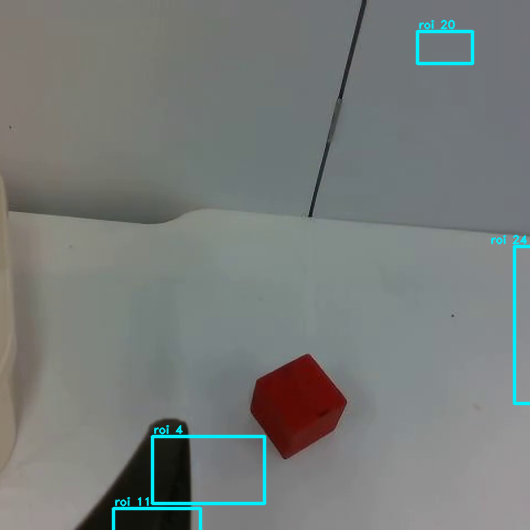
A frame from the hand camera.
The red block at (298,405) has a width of 0.068 m.
